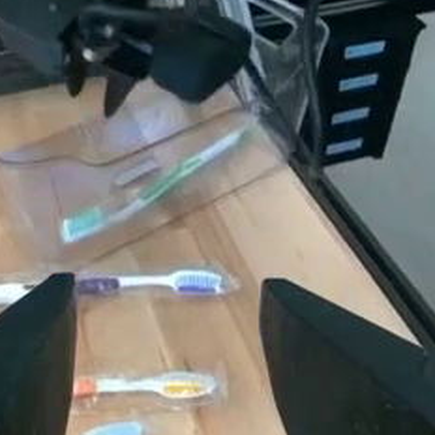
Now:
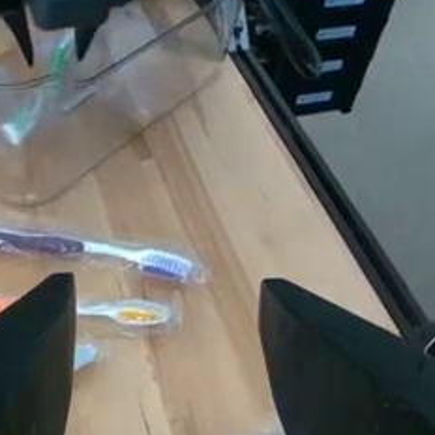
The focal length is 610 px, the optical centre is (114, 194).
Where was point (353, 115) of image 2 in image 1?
[385, 160]
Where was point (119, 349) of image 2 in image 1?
[165, 424]
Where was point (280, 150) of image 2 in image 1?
[311, 208]
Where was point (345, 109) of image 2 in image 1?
[377, 155]
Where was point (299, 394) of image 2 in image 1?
on the gripper
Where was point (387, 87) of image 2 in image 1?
[421, 123]
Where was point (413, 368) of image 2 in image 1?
on the gripper
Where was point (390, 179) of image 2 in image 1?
out of view
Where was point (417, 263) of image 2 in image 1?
out of view
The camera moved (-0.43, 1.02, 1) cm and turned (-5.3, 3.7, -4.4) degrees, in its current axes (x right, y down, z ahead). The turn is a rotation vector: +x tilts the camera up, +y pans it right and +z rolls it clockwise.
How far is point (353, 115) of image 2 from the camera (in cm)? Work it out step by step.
Same point in image 1: (385, 160)
Lens distortion: small
Corrected for the turn = (385, 160) rotated by (5.3, -3.7, 4.4) degrees = (345, 124)
Disparity in y = 124 - 115 = 9 px, too small to triangulate
Depth ≈ 174.0 cm
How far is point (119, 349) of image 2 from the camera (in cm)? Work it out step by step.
Same point in image 1: (165, 424)
Lens distortion: small
Corrected for the turn = (165, 424) rotated by (5.3, -3.7, 4.4) degrees = (109, 363)
Disparity in y = 363 - 349 = 14 px
Pixels from centre = 363 - 194 = 169 px
Depth = (focal length · move down - pixels from centre · move ahead) / disparity = (610 · 1.02 - 169 · 1) / 14 = (622.2 - 169) / 14 = 453.2 / 14 = 32.4 cm
